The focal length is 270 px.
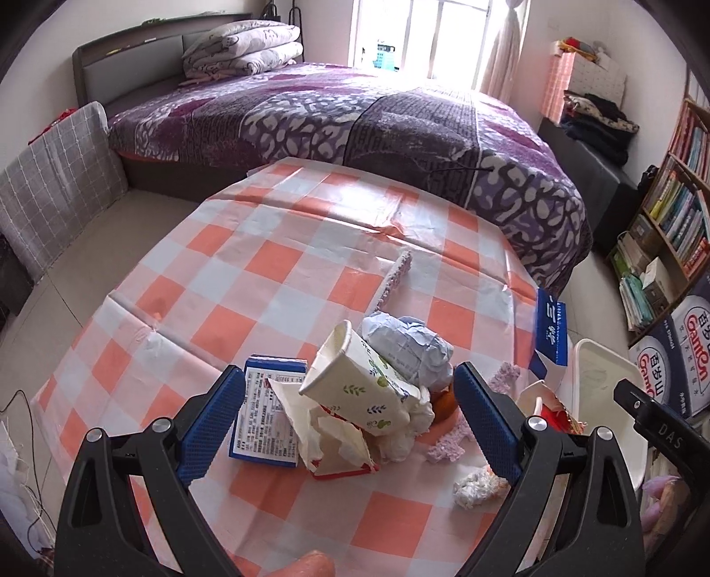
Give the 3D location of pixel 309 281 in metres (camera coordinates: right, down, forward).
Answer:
(-0.044, -0.014, 0.299)

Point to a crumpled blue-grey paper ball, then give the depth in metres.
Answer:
[408,346], 0.198 metres

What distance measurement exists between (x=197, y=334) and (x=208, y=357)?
29mm

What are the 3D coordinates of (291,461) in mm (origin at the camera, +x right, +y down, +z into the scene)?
(-43, 123, 171)

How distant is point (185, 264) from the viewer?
0.292 metres

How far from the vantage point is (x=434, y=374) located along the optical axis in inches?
7.76

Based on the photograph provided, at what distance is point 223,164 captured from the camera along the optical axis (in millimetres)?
585

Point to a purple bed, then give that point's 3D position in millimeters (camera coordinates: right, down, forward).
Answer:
(355, 116), at (11, -343, 448)

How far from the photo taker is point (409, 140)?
0.436m

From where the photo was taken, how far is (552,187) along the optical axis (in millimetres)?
401

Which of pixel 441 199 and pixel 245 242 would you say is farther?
pixel 441 199

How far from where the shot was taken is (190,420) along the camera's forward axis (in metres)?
0.070

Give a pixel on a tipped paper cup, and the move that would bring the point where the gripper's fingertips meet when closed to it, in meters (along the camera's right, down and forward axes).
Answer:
[360,391], offset (0.006, 0.020, 0.018)

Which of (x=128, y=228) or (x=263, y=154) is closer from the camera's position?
(x=263, y=154)

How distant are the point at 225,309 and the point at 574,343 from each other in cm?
89.3

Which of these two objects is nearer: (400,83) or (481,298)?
(481,298)

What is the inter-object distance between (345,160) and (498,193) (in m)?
0.299

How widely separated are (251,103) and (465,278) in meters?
0.579

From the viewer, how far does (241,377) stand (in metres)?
0.106

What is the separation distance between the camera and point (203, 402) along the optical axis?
8.0 centimetres
